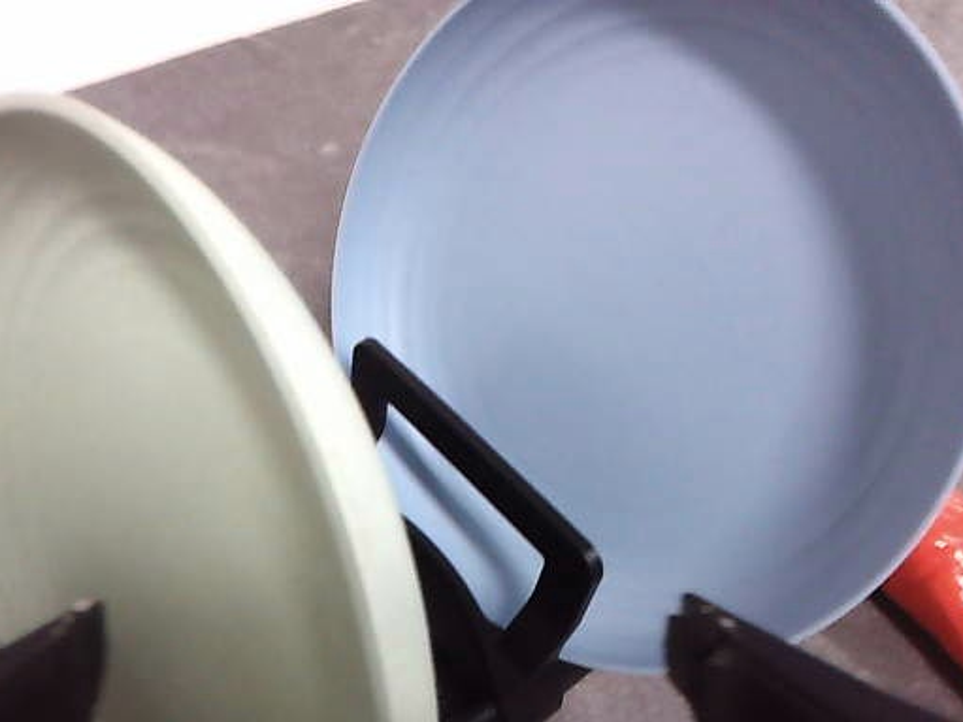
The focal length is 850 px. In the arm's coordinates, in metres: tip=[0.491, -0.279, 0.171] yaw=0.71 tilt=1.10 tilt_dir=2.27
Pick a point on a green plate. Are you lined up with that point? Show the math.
Green plate: at (132, 549)
Going straight down, the gripper lands at: (390, 626)
Offset right in the image ≈ -0.059 m
Offset up in the image ≈ 0.047 m
Image right, in the arm's axes = (cos(yaw), sin(yaw)) = (cos(0.71), sin(0.71)) = (0.758, 0.652)
Image up, in the arm's axes = (-sin(yaw), cos(yaw)) = (-0.652, 0.758)
Move = offset right · image right + offset up · image up = -0.059 · (0.758, 0.652) + 0.047 · (-0.652, 0.758) = (-0.075, -0.003) m
Target = tip + move = (0.491, -0.279) + (-0.075, -0.003) = (0.416, -0.282) m
Distance to move = √((-0.075)² + (-0.003)²) = 0.075 m
Lined up (within 0.02 m)? 0.075 ≥ 0.02, so no
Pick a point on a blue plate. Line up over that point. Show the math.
Blue plate: at (662, 321)
Going straight down, the gripper lands at: (390, 626)
Offset right in the image ≈ 0.077 m
Offset up in the image ≈ 0.120 m
Image right, in the arm's axes = (cos(yaw), sin(yaw)) = (cos(0.71), sin(0.71)) = (0.758, 0.652)
Image up, in the arm's axes = (-sin(yaw), cos(yaw)) = (-0.652, 0.758)
Move = offset right · image right + offset up · image up = 0.077 · (0.758, 0.652) + 0.120 · (-0.652, 0.758) = (-0.020, 0.141) m
Target = tip + move = (0.491, -0.279) + (-0.020, 0.141) = (0.471, -0.138) m
Distance to move = √((-0.020)² + 0.141²) = 0.142 m
Already lined up (within 0.02 m)? 0.142 ≥ 0.02, so no
